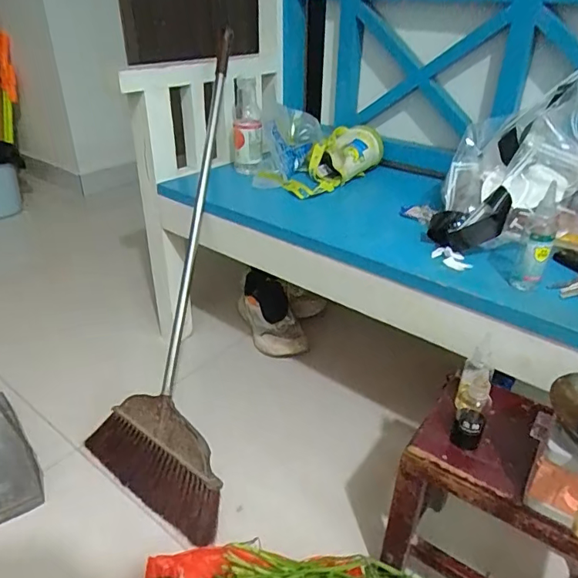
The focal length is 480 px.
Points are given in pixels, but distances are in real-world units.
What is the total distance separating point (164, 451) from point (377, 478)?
0.39 metres

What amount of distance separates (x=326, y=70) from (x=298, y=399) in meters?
0.78

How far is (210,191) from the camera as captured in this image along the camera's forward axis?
95.2 centimetres

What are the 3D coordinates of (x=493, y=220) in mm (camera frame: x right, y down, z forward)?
(302, -101, 715)

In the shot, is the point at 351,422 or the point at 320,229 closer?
the point at 320,229

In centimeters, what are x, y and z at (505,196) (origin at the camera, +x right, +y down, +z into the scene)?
(31.4, -13.3, 70.0)

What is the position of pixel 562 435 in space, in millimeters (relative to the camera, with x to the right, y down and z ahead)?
(279, 150, 493)

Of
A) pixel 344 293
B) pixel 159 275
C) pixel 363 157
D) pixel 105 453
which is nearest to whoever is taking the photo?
pixel 344 293

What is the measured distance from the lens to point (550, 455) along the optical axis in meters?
0.48

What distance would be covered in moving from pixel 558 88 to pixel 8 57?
1.49m

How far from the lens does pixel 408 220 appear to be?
2.863ft

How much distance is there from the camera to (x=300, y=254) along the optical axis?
80.5 cm

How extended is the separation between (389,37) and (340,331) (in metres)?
0.77

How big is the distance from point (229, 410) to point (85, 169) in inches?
48.22

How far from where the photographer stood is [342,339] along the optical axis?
42.65 inches

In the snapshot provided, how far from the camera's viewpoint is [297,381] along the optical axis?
1120 millimetres

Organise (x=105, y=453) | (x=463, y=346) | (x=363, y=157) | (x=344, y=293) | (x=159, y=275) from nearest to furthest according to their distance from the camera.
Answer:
1. (x=463, y=346)
2. (x=344, y=293)
3. (x=105, y=453)
4. (x=363, y=157)
5. (x=159, y=275)

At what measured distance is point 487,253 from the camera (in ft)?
2.35

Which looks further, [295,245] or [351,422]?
[351,422]

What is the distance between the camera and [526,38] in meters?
0.84

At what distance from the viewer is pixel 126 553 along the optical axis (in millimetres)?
764

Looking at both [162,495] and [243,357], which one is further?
[243,357]

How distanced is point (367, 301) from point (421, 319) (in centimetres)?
8.9
